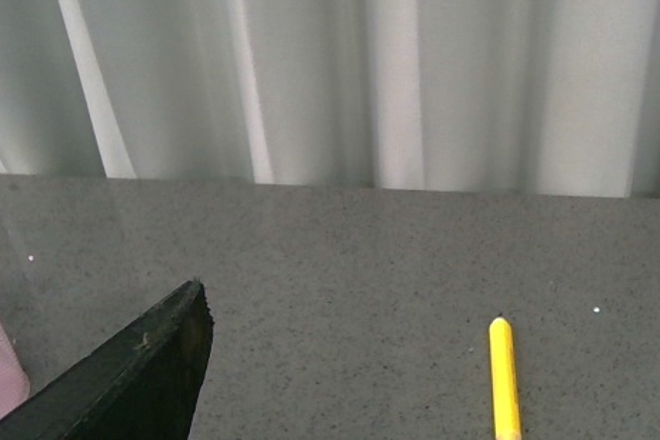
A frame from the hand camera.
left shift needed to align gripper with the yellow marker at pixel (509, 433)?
no
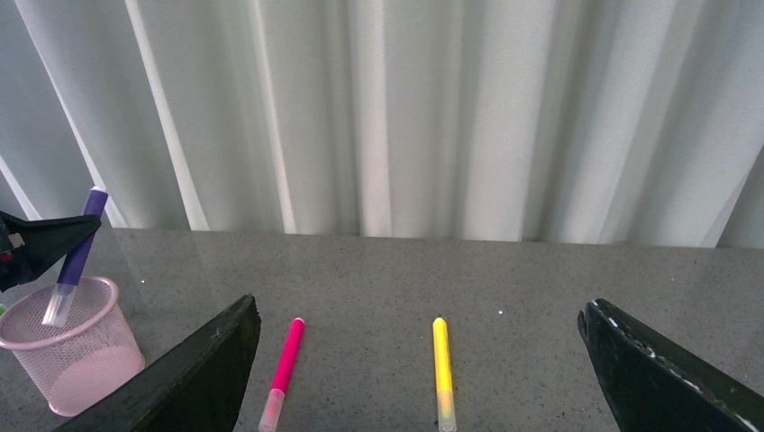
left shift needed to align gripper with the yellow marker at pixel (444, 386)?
no
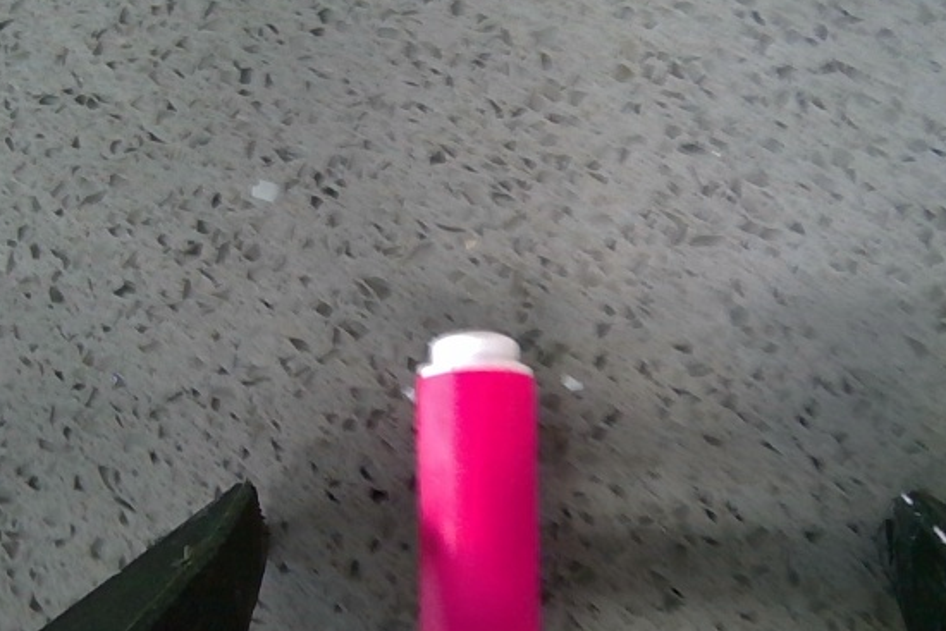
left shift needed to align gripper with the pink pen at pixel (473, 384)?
yes
